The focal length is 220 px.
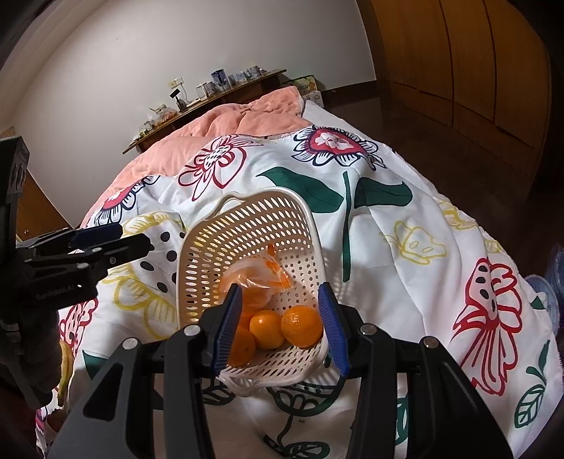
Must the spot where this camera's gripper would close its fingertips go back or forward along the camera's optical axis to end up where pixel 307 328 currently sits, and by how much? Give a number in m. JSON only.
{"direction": "forward", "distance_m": 0.044}

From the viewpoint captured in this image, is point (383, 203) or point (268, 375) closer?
point (268, 375)

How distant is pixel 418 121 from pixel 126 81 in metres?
3.226

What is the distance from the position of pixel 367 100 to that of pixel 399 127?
1.147m

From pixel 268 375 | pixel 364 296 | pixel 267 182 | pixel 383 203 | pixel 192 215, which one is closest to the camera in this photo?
pixel 268 375

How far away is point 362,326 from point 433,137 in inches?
72.91

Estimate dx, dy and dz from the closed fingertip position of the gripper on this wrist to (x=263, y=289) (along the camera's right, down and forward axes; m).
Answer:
(-0.016, 0.014, 0.061)

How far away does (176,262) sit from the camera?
0.291 m

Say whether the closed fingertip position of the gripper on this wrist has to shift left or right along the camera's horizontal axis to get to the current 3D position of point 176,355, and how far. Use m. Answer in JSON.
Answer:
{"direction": "left", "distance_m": 0.037}

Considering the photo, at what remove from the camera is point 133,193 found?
405mm

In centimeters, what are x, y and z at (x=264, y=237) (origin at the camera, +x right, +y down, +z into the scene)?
(-1.7, 0.6, 24.3)

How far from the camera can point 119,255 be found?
11.8cm

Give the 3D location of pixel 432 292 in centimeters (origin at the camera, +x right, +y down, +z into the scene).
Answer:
(15.0, 5.9, 16.8)

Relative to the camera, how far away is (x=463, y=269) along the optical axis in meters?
0.182

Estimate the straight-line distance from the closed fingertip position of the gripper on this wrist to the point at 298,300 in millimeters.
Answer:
85

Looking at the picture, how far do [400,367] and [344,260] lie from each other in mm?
163

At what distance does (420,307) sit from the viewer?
0.160 m

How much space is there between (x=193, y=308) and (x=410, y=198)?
13.66 inches

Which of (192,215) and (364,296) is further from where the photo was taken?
(192,215)

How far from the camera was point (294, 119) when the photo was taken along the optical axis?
674 mm

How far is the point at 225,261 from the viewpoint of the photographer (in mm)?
257

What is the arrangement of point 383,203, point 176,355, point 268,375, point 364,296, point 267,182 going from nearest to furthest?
1. point 176,355
2. point 268,375
3. point 364,296
4. point 383,203
5. point 267,182

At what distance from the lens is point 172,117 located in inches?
78.81

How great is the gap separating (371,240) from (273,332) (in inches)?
5.58

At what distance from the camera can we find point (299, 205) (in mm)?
166

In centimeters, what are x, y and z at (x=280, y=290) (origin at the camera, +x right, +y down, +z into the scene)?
(0.1, 5.1, 18.6)

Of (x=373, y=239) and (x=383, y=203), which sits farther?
(x=383, y=203)
